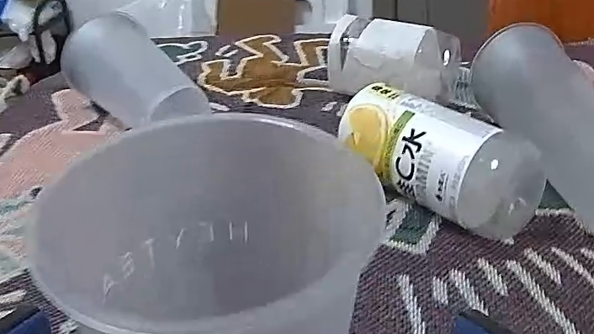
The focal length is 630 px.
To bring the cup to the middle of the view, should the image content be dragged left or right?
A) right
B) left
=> A
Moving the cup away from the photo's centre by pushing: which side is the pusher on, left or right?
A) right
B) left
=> A
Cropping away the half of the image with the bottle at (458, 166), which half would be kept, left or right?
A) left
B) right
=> A
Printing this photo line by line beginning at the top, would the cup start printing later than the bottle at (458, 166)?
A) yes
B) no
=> A
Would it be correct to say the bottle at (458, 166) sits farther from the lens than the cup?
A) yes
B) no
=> A
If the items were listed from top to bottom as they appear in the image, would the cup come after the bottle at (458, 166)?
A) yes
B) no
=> A
